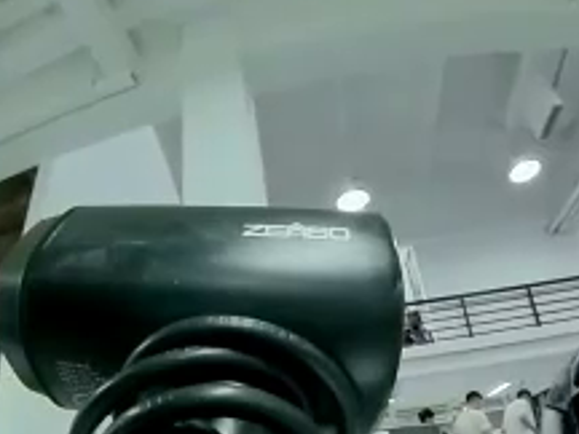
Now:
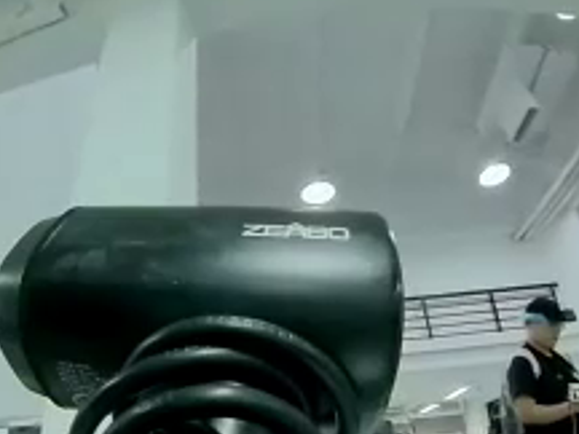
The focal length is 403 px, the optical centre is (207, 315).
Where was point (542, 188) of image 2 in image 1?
[573, 180]
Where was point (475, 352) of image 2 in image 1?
[515, 347]
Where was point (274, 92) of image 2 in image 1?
[305, 107]
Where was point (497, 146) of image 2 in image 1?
[525, 142]
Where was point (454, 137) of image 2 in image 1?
[483, 136]
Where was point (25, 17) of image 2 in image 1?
[99, 84]
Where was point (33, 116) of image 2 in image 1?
[109, 169]
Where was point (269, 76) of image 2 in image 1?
[299, 92]
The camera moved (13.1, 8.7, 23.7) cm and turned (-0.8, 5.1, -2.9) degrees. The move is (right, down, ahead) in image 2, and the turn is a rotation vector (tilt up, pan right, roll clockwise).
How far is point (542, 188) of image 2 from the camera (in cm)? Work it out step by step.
Same point in image 1: (573, 180)
Lens distortion: too large to triangulate
Depth ≈ 539.1 cm
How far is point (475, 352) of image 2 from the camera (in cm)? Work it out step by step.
Same point in image 1: (515, 347)
Lens distortion: too large to triangulate
Depth ≈ 541.8 cm
